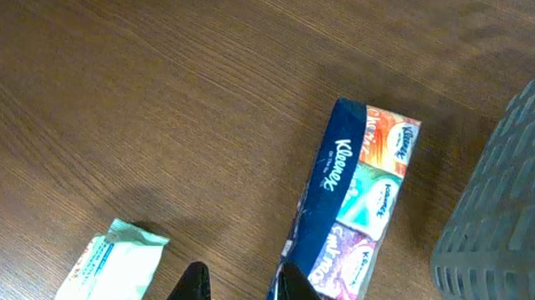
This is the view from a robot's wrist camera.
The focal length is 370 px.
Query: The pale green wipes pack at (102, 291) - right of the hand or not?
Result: No.
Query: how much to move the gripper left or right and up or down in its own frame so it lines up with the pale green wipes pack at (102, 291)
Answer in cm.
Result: Left: 12.7 centimetres, down: 16.2 centimetres.
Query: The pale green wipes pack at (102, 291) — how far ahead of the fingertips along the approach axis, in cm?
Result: 14.8 centimetres.
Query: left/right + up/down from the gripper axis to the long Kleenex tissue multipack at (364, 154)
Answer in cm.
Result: Right: 8.6 centimetres, down: 6.3 centimetres.
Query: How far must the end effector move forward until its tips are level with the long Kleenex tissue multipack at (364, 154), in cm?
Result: 19.9 centimetres.
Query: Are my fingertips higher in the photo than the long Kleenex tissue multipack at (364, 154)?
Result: No.
